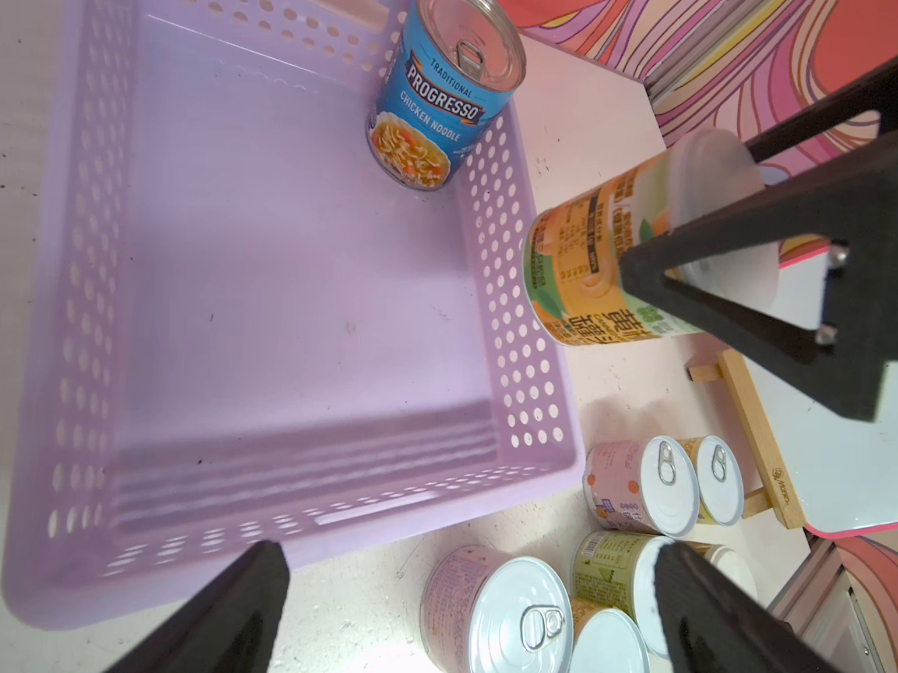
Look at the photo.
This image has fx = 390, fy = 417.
the taller blue can @ 457,66 sideways distance from gripper: 0.7 centimetres to the left
the taller blue can @ 457,66 forward offset from the jaw tips along the gripper's axis: 23.0 centimetres
lateral gap from the gripper to the pink-labelled can @ 496,609: 1.5 centimetres to the right
depth to the pink-labelled can @ 496,609: 21.8 centimetres
